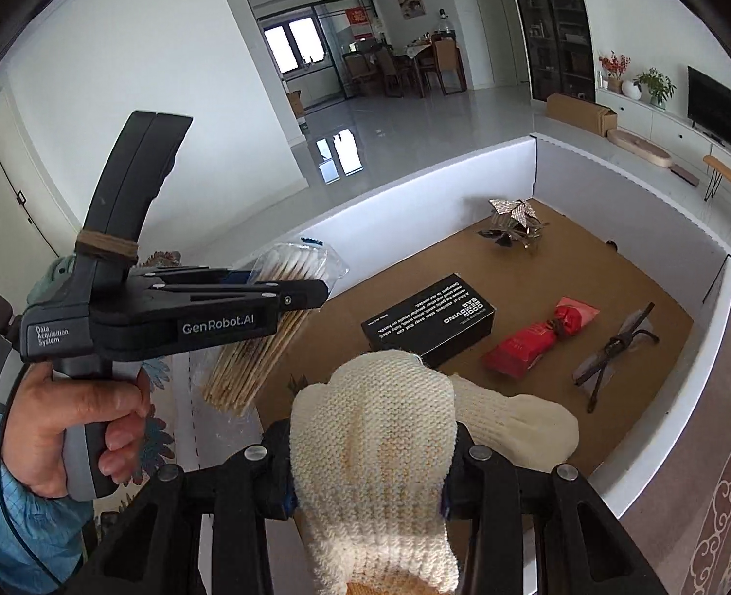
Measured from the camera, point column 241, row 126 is 167.1 cm away.
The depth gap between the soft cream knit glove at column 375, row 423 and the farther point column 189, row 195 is 166.5 cm.
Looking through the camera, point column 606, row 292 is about 24.3 cm away.
